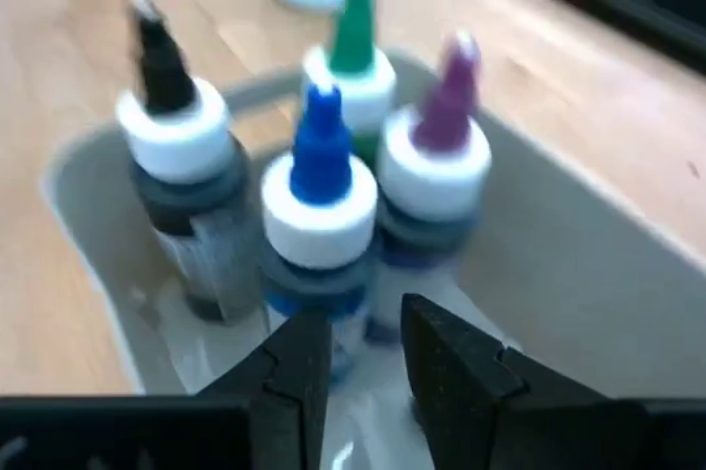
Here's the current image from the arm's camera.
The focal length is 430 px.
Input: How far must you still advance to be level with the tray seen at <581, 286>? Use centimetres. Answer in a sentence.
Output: Moving straight along its axis, the tool tip reaches the level of the tray seen at <581, 286> after 2.8 centimetres.
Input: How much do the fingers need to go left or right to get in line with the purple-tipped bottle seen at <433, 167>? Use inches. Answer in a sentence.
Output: Lining my fingers up with the purple-tipped bottle seen at <433, 167> takes a sideways move of 0.6 inches right.
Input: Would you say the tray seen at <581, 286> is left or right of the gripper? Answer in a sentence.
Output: Aligning the TCP with the tray seen at <581, 286> requires a shift to the right.
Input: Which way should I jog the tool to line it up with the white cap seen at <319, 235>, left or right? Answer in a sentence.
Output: In this image, the white cap seen at <319, 235> sits on the gripper's left.
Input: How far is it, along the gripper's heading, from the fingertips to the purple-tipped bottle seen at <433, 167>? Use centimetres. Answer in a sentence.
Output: Looking down the gripper's axis, the fingertips are behind the purple-tipped bottle seen at <433, 167> by 0.7 centimetres.
